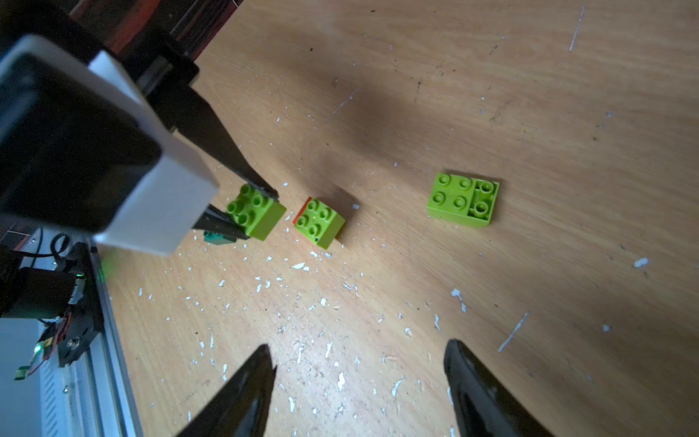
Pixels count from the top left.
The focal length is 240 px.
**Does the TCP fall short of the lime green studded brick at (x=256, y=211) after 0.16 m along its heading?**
no

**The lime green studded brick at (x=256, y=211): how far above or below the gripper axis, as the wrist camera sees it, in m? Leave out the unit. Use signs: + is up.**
0.009

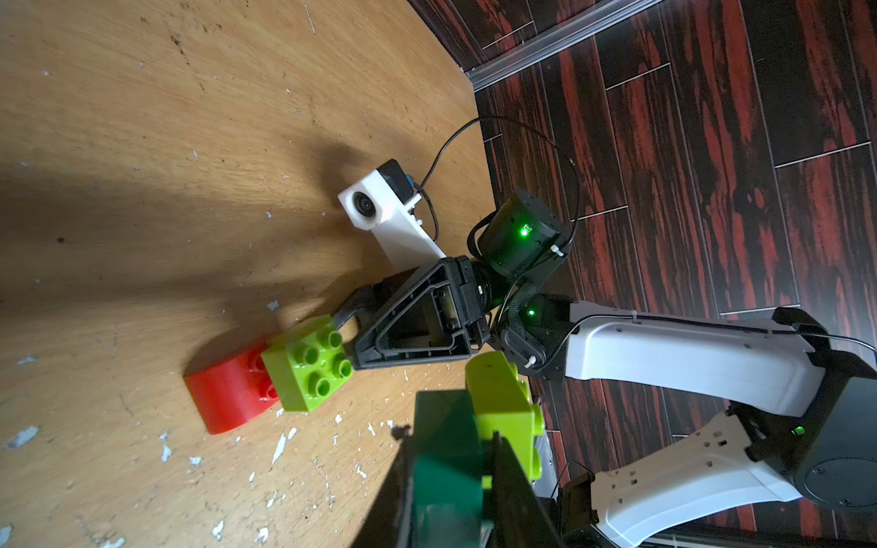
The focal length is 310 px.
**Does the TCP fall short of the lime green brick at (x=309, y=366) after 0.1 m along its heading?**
no

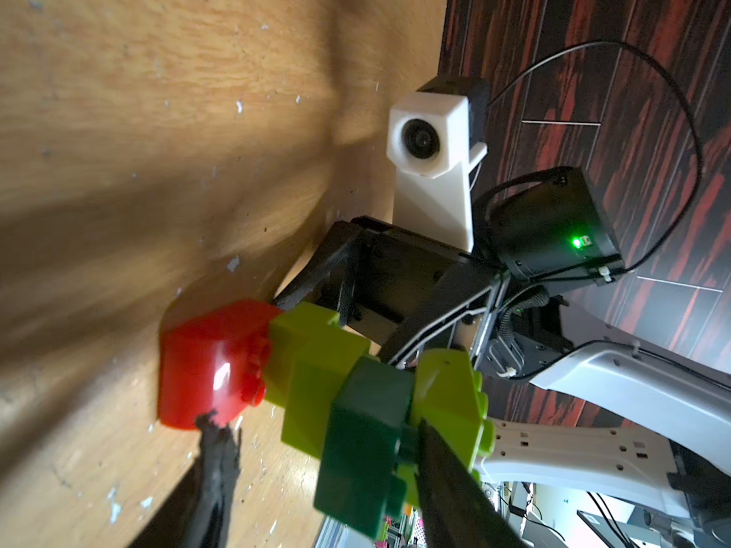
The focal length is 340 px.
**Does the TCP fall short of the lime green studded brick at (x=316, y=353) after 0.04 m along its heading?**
no

